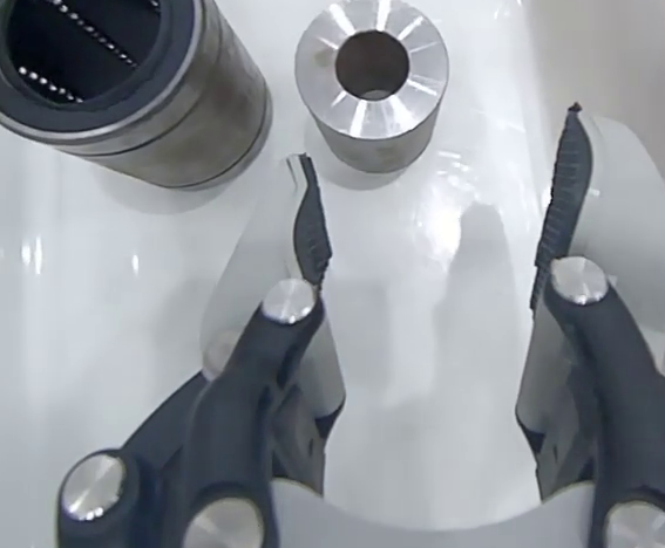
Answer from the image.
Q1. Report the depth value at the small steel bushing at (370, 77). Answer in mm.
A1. About 144 mm

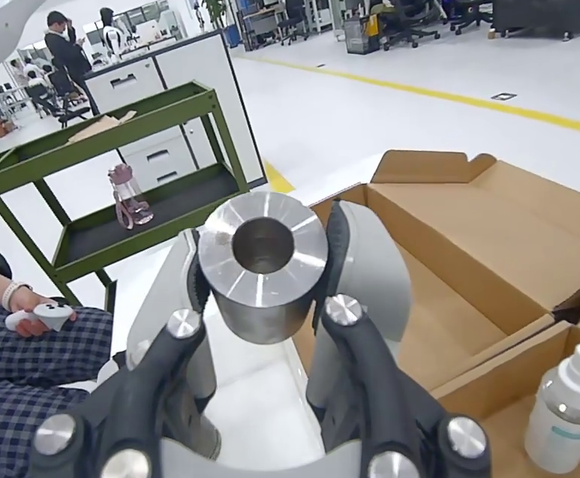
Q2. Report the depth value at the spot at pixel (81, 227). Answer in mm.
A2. About 1286 mm

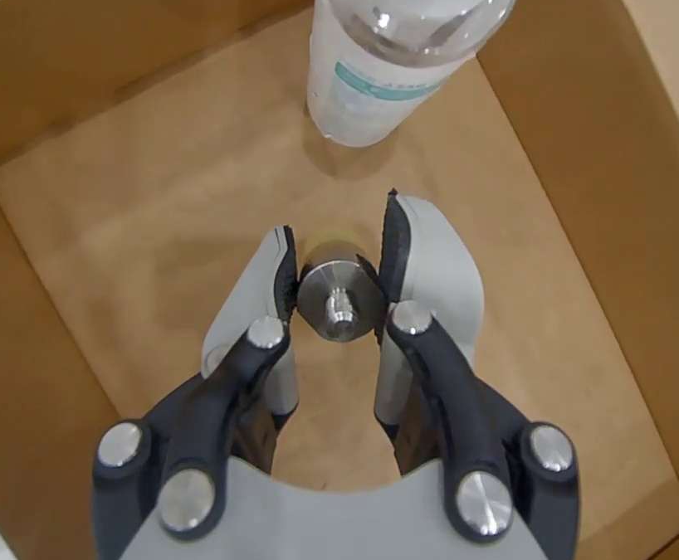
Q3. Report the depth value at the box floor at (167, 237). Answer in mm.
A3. About 160 mm

